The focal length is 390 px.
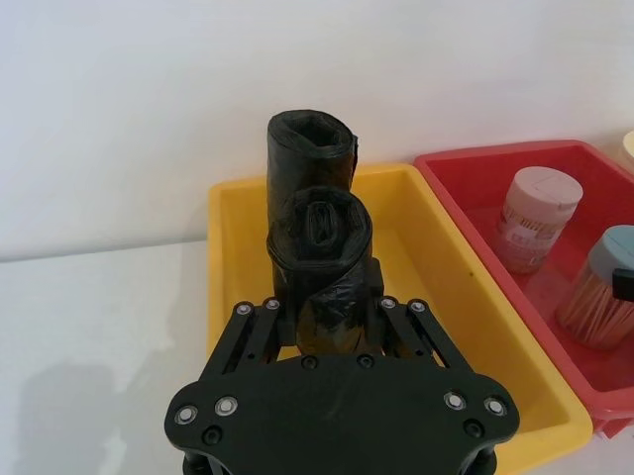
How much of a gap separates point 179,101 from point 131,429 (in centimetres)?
24.5

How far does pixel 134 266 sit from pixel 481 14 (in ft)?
1.21

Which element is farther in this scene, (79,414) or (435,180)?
(435,180)

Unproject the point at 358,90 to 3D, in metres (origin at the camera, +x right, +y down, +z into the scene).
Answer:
(0.036, -0.127, 0.331)

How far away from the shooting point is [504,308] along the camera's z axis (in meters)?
0.24

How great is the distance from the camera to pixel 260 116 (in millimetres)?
332

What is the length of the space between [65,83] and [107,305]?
0.18 m

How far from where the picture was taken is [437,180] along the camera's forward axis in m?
0.35

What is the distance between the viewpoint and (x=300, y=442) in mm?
89

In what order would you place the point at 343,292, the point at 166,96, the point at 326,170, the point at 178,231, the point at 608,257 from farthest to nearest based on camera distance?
the point at 178,231 > the point at 166,96 > the point at 608,257 > the point at 326,170 > the point at 343,292

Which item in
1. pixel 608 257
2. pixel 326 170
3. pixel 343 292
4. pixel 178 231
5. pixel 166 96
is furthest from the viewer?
pixel 178 231

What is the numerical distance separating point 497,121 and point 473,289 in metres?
0.20

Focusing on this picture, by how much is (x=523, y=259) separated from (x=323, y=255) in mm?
275

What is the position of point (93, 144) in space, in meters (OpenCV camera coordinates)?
(-0.185, -0.079, 0.322)

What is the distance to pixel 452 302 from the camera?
0.982ft

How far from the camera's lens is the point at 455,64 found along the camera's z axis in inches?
12.89

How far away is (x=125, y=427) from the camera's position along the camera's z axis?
259 mm

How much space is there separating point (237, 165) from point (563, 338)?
12.34 inches

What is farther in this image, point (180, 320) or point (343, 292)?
point (180, 320)

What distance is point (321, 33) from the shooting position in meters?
0.29

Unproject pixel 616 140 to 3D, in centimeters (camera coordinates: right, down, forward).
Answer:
(32.3, -10.7, 41.4)

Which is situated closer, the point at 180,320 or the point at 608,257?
the point at 608,257

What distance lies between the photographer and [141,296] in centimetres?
34.0
